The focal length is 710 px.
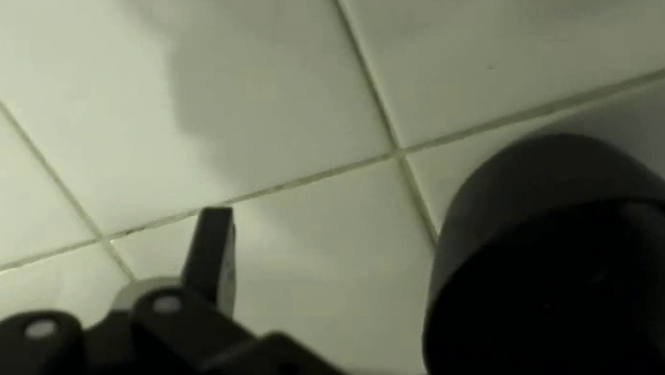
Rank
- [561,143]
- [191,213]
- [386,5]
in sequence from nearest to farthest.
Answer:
[386,5] < [561,143] < [191,213]

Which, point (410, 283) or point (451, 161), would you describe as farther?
point (410, 283)

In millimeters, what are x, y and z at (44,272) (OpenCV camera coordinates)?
(-109, 32, 264)

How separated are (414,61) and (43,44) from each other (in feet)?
0.36

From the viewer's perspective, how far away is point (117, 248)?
25.5 cm

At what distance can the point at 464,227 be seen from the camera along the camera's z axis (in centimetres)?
20.8

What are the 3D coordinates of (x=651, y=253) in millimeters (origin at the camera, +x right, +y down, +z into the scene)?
(64, 13, 147)

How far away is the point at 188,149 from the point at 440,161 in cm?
8.2

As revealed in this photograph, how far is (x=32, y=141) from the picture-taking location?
22.6 centimetres

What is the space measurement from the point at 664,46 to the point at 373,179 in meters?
0.09

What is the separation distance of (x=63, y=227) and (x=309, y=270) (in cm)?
9.0

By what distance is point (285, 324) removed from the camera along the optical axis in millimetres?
279

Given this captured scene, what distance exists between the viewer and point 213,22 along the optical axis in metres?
0.20

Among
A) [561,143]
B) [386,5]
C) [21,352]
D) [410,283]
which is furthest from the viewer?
[410,283]

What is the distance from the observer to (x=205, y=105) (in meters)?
0.22

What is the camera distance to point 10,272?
26.4cm

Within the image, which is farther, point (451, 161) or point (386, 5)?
point (451, 161)

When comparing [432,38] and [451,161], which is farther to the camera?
[451,161]

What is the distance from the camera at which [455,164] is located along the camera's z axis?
0.23 m

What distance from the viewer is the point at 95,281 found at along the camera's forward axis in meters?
0.27

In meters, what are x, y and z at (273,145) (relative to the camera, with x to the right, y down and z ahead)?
(-0.019, -0.014, 0.226)

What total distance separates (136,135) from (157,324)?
0.412ft

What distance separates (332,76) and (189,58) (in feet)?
0.14
